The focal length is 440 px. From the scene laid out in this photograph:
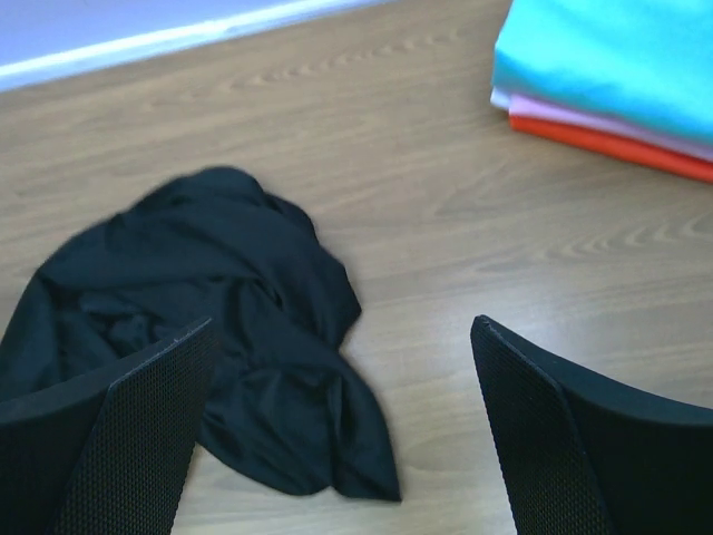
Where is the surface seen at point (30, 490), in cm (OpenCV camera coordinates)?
(-5.1, 3.4, 6.6)

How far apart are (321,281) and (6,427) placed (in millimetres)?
303

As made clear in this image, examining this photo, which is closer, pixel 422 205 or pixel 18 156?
pixel 422 205

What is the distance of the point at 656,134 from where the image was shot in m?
0.33

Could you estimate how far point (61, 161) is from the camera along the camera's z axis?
0.47m

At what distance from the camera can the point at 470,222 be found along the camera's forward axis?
15.14 inches

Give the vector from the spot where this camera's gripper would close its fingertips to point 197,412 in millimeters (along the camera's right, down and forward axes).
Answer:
(-43, 23, -18)

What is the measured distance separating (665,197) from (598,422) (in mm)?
375

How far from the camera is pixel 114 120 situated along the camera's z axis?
0.47 metres

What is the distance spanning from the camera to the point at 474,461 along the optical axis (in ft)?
1.11

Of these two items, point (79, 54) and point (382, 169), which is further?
point (79, 54)

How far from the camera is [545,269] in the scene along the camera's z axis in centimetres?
36.5

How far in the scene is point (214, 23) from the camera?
0.48 m

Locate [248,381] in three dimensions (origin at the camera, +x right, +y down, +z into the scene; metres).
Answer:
(-0.090, 0.091, 0.354)

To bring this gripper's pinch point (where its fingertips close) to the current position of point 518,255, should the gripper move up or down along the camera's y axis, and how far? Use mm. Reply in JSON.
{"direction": "up", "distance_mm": 32}

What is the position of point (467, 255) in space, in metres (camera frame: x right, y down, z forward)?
(0.093, -0.012, 0.378)

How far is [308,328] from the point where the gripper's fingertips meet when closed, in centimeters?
21.6

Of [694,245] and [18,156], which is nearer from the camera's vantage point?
[694,245]

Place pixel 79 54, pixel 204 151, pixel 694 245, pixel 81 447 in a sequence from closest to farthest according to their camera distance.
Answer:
pixel 81 447 → pixel 694 245 → pixel 204 151 → pixel 79 54

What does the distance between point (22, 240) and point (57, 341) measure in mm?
136

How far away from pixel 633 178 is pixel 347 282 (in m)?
0.26

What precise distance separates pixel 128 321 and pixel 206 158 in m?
0.18

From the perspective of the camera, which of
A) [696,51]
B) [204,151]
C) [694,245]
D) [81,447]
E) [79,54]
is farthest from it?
[79,54]

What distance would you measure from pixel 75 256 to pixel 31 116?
0.21 m

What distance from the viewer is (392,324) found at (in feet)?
1.23

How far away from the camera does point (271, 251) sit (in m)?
0.36

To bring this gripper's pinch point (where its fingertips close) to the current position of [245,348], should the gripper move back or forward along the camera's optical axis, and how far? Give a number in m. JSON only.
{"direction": "forward", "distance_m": 0.210}
